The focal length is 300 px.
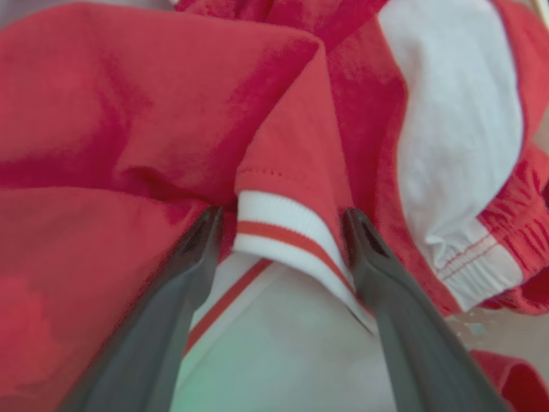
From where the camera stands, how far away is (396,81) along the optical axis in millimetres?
95

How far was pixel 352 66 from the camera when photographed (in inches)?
3.94

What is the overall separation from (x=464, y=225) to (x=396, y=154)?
32 millimetres

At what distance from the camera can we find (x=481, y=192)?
91mm

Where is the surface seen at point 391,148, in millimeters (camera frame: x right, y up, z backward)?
(39, 19, -100)

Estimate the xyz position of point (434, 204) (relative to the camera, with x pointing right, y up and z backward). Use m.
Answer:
(0.051, 0.001, -0.096)

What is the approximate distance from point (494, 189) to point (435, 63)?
0.043 m

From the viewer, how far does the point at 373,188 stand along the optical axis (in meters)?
0.105

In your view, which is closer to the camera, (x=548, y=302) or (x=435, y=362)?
(x=435, y=362)

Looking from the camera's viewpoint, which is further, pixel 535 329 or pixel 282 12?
pixel 535 329

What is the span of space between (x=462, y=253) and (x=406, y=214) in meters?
0.021

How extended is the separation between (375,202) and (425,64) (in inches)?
1.81

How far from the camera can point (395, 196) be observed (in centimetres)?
10.2

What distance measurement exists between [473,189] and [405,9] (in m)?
0.060

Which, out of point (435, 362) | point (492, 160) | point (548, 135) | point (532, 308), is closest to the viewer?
point (435, 362)

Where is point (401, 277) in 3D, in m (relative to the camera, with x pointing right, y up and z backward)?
(0.032, -0.018, -0.075)

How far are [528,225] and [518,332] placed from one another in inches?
2.76

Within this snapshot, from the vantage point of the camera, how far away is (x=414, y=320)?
0.066 metres

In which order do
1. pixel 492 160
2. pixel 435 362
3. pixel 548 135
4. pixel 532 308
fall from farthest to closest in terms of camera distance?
pixel 548 135
pixel 532 308
pixel 492 160
pixel 435 362

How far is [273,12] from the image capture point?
0.338 ft

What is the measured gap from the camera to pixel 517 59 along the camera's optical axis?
86 millimetres

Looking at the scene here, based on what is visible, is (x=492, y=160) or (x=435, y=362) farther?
(x=492, y=160)

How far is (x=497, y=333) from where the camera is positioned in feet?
0.461
